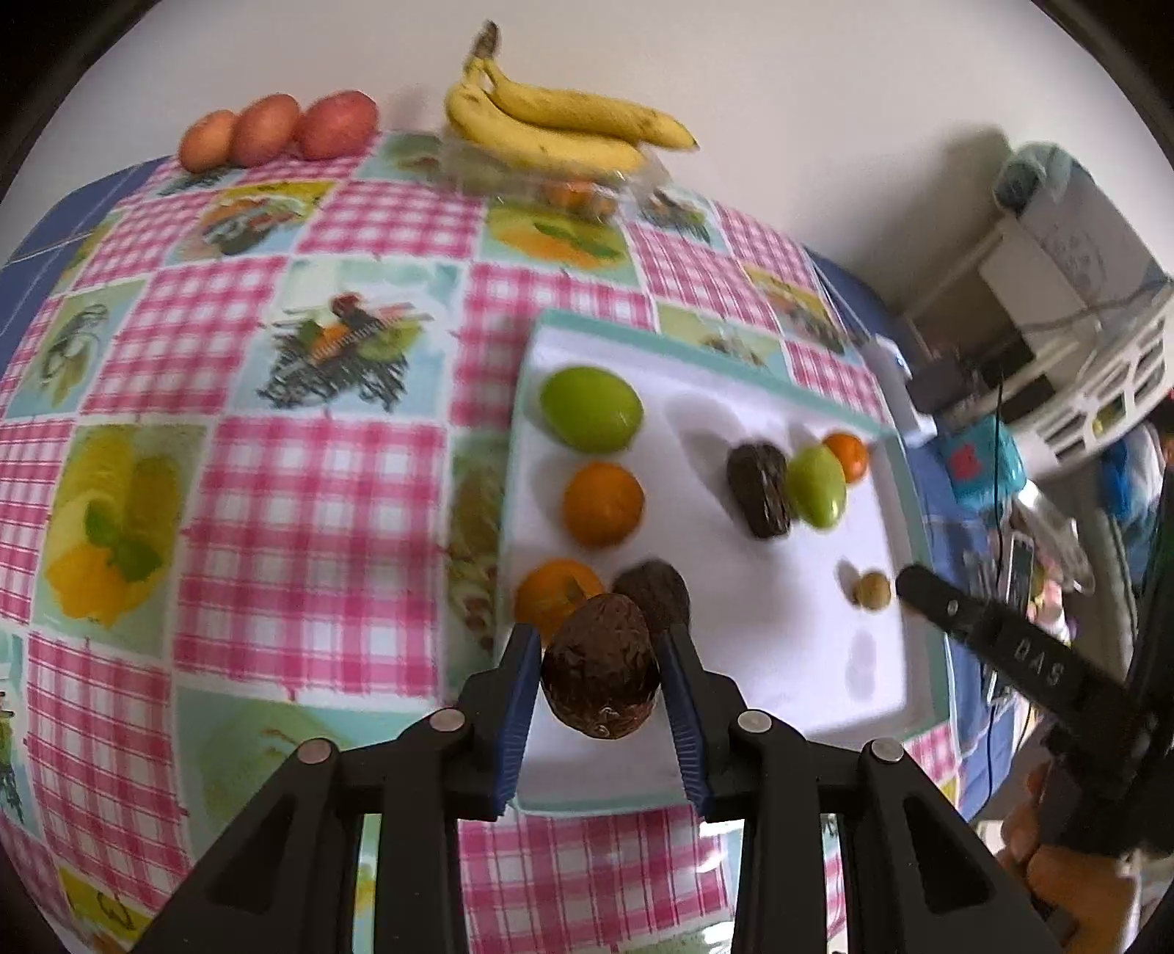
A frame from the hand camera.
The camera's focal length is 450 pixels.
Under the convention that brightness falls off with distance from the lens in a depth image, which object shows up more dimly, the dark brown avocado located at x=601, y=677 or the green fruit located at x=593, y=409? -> The green fruit
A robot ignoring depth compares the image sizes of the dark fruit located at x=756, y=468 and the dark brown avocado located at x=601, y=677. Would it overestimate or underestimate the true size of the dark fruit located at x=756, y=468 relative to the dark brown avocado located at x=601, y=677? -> Underestimate
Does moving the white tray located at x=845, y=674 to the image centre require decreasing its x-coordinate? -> Yes
